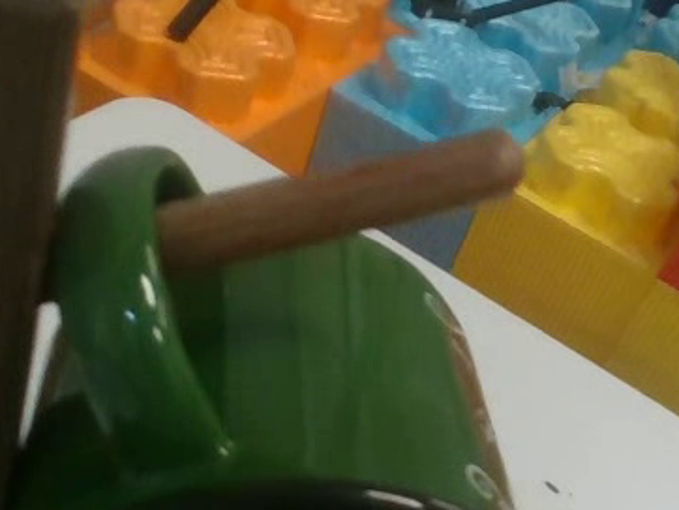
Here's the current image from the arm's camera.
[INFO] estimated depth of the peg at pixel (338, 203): 14.0 centimeters
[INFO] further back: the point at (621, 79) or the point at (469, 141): The point at (621, 79)
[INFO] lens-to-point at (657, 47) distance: 115.4 centimeters
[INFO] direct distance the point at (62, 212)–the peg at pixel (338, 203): 3.6 centimeters
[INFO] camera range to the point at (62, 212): 14.7 centimeters
